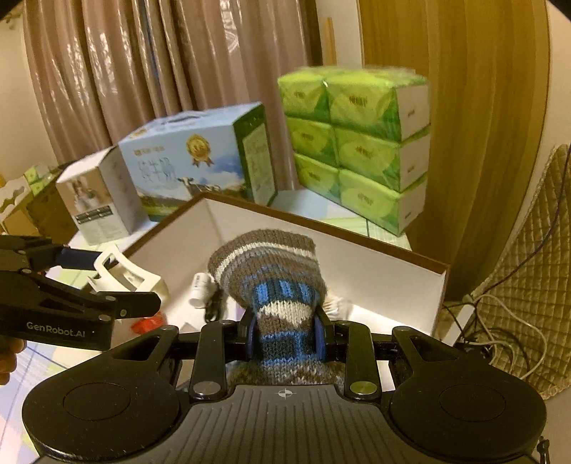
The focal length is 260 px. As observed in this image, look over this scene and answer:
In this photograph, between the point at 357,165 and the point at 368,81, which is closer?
the point at 368,81

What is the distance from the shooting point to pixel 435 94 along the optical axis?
0.39 m

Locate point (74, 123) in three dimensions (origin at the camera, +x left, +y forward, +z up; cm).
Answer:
(137.9, 120.1, 81.1)

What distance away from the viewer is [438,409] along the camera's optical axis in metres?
0.04

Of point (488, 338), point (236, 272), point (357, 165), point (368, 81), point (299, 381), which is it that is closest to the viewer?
point (299, 381)

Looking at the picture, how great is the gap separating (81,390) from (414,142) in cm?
41.3

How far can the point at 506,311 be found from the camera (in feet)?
1.75

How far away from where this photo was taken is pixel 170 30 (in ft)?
2.86

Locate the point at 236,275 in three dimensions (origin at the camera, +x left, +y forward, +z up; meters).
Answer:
(0.025, 0.139, -0.015)

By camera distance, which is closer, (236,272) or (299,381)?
(299,381)

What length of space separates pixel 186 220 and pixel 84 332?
0.28m

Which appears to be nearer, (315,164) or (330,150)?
(330,150)

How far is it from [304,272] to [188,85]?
1368mm

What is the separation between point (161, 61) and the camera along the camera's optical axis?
96.4cm

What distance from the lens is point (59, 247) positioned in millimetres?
172

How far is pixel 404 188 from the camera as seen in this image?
0.37m

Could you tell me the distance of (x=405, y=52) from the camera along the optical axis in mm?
351

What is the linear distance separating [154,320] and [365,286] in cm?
27.9

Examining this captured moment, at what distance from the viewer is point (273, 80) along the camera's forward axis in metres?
1.12

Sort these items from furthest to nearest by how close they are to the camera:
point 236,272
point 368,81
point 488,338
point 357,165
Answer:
point 488,338
point 357,165
point 368,81
point 236,272

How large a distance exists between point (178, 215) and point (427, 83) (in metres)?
0.40

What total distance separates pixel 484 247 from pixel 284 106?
2.252 ft

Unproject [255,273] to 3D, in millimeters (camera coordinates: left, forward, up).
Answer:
(14, 131, -13)
